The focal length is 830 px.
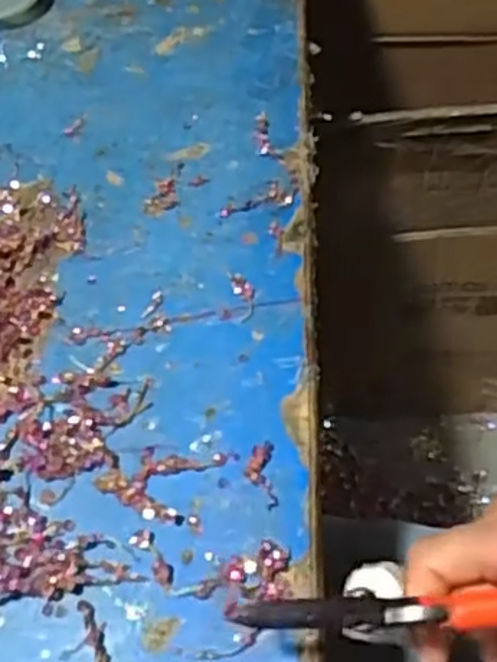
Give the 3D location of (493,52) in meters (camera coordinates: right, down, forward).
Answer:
(0.312, -0.353, 1.007)

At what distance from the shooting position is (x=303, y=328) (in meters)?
0.418

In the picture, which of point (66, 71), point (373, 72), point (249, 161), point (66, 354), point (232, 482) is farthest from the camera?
point (373, 72)

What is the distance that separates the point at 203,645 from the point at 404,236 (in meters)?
0.559

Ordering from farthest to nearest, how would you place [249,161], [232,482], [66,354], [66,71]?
[66,71] → [249,161] → [66,354] → [232,482]

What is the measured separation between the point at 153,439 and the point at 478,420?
829mm

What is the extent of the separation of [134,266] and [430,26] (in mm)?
696

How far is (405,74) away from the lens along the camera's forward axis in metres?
1.053

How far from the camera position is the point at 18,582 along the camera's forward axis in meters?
0.362

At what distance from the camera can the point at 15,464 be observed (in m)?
0.390

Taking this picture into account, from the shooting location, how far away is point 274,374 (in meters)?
0.406

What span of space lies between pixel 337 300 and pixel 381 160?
9.45 inches

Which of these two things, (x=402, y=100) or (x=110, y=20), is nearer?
(x=110, y=20)

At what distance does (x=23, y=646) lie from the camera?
356 mm

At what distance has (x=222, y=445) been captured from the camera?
1.275 feet

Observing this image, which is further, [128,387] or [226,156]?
[226,156]

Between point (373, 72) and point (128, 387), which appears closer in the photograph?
point (128, 387)

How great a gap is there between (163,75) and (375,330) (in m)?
0.535

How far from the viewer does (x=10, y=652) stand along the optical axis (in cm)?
35.5

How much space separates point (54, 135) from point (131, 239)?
0.102 m

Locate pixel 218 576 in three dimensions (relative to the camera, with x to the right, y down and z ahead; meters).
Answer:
(-0.012, 0.099, 0.358)

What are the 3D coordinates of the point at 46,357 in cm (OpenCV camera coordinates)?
(-10.0, 1.2, 42.1)

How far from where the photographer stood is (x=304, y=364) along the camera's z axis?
1.333 ft
